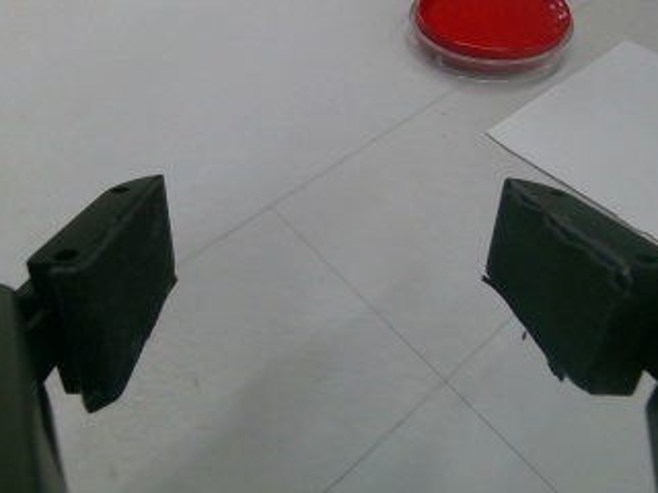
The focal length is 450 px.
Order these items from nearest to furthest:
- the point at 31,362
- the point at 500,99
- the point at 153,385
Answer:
the point at 31,362 → the point at 153,385 → the point at 500,99

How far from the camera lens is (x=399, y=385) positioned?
140mm

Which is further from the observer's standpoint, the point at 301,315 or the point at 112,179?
the point at 112,179

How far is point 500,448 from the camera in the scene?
0.130m

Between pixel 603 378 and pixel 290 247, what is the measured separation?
4.43 inches

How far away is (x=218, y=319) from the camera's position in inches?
5.97

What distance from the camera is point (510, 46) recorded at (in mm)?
215

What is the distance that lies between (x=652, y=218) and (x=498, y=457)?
112 millimetres

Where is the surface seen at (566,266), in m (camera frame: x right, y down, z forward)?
(0.041, 0.003, 0.080)

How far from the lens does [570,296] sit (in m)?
0.080

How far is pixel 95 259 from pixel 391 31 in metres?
0.227

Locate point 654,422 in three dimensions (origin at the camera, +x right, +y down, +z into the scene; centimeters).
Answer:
(4.8, 2.6, 6.8)

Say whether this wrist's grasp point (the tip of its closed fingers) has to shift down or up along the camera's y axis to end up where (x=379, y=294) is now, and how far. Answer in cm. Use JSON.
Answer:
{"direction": "down", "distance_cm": 2.1}

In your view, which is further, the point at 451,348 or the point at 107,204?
the point at 451,348

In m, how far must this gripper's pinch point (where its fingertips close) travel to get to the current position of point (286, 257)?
0.061

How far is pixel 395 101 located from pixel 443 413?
14.4 centimetres

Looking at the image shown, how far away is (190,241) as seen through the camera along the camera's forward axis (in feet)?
0.558

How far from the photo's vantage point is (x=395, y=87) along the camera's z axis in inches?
8.73

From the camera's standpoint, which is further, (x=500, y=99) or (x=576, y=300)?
(x=500, y=99)

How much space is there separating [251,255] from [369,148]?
0.238 feet

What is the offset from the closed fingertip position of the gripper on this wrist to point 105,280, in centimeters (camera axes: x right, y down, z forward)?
(-3.7, 1.0, -3.3)

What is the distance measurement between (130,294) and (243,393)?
0.066m

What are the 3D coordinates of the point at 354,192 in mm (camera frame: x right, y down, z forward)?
(10, -22, 184)

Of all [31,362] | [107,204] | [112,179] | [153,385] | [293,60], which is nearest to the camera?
[31,362]

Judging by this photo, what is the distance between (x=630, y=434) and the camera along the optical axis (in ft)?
0.434

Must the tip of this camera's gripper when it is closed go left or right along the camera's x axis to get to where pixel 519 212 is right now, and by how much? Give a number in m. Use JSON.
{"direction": "right", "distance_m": 0.040}

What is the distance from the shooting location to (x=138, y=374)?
14.0 cm
